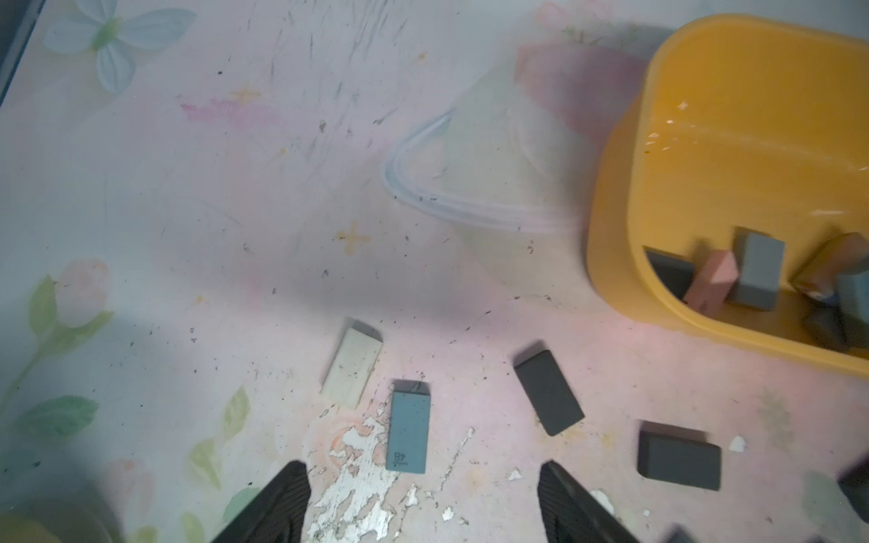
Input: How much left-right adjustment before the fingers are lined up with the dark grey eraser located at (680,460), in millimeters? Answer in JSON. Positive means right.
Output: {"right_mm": 155}
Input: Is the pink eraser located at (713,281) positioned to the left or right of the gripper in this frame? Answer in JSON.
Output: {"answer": "right"}
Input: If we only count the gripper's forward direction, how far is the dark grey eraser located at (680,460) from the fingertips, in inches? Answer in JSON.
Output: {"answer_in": 2.3}
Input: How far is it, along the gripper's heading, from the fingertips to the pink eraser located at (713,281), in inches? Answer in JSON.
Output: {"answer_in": 4.2}
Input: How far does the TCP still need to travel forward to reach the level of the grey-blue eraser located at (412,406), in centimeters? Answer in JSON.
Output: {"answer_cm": 7.6}
